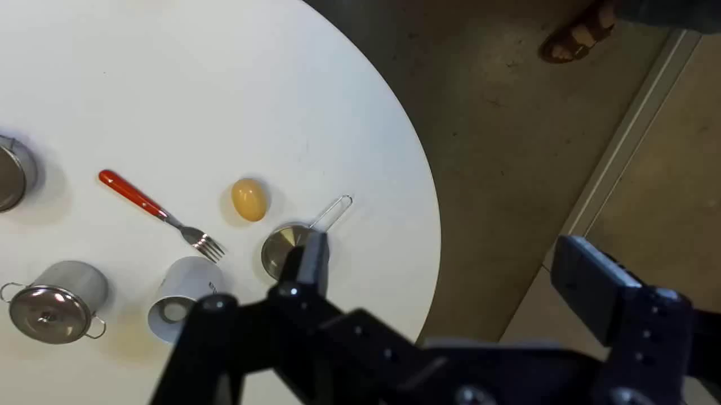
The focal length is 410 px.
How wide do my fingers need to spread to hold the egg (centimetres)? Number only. 4.4
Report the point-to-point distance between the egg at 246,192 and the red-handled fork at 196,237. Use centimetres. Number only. 11.3
